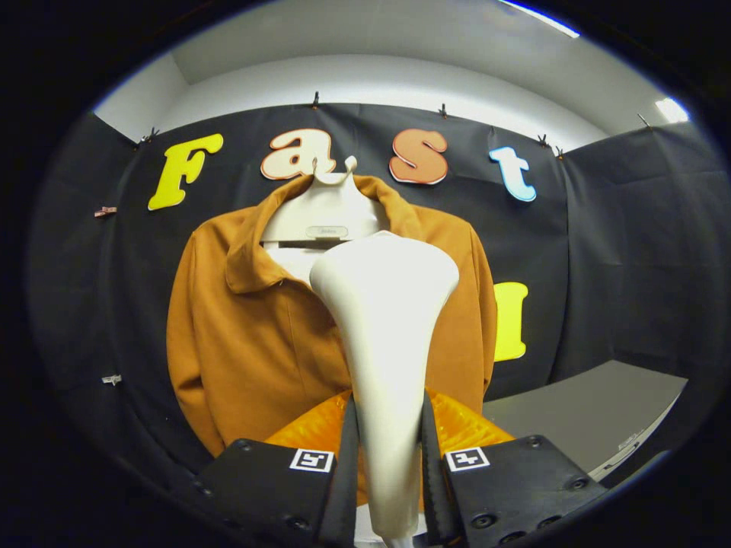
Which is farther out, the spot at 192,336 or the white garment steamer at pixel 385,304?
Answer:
the spot at 192,336
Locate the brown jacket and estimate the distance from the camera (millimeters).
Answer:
256,335, 249 millimeters
